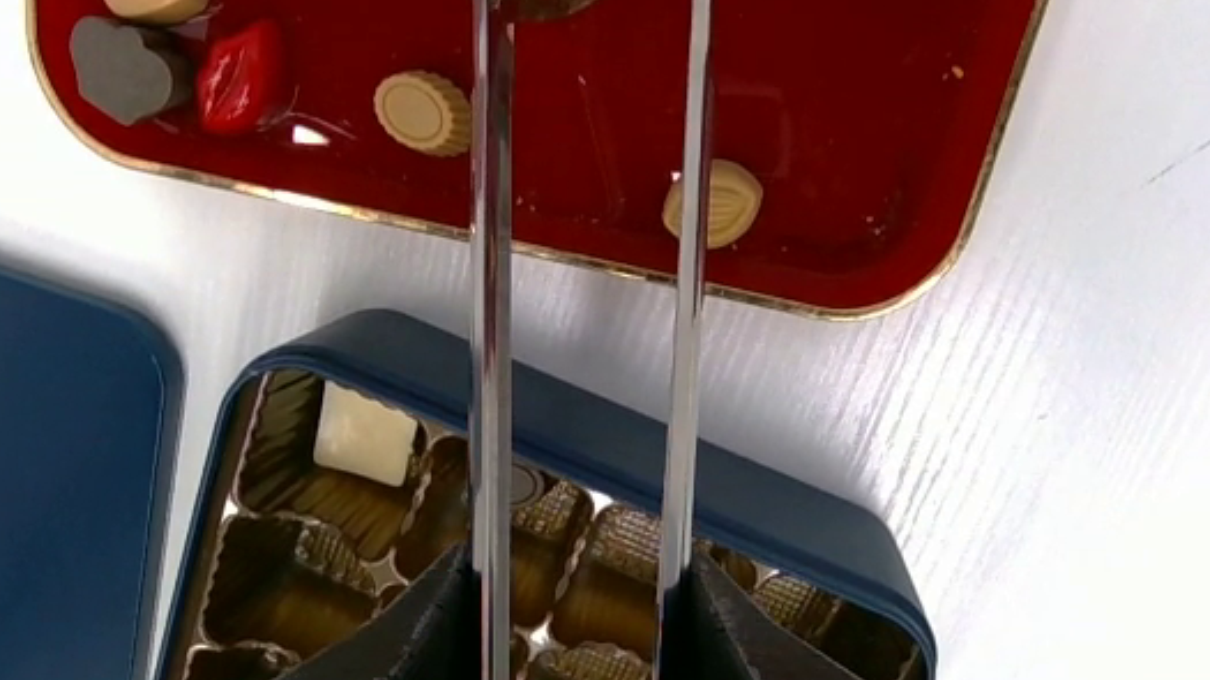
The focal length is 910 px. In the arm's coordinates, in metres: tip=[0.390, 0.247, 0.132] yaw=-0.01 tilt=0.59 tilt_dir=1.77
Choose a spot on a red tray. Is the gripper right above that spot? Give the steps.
Red tray: pixel (874, 24)
Where the gripper would land: (624, 439)
Offset right in the picture ≈ 0.055 m
Offset up in the picture ≈ 0.099 m
Picture right, in the arm's axes = (cos(yaw), sin(yaw)) = (cos(-0.01), sin(-0.01)) = (1.000, -0.010)
Picture up, in the arm's axes = (-sin(yaw), cos(yaw)) = (0.010, 1.000)
Move = offset right * picture right + offset up * picture up = 0.055 * (1.000, -0.010) + 0.099 * (0.010, 1.000) = (0.056, 0.098) m
Goal = tip + move = (0.390, 0.247) + (0.056, 0.098) = (0.446, 0.345) m
Distance to move = sqrt(0.056^2 + 0.098^2) = 0.113 m
Lined up (within 0.02 m)? 0.113 >= 0.02, so no
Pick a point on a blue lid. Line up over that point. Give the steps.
Blue lid: pixel (14, 399)
Where the gripper would land: (624, 439)
Offset right in the picture ≈ -0.198 m
Offset up in the picture ≈ -0.007 m, ignoring height (the point only appears above the landing spot because of the viewpoint)
Picture right, in the arm's axes = (cos(yaw), sin(yaw)) = (cos(-0.01), sin(-0.01)) = (1.000, -0.010)
Picture up, in the arm's axes = (-sin(yaw), cos(yaw)) = (0.010, 1.000)
Move = offset right * picture right + offset up * picture up = -0.198 * (1.000, -0.010) + (-0.007) * (0.010, 1.000) = (-0.198, -0.005) m
Goal = tip + move = (0.390, 0.247) + (-0.198, -0.005) = (0.192, 0.242) m
Distance to move = sqrt((-0.198)^2 + (-0.005)^2) = 0.198 m
Lined up to begin with (within 0.02 m)? 0.198 >= 0.02, so no
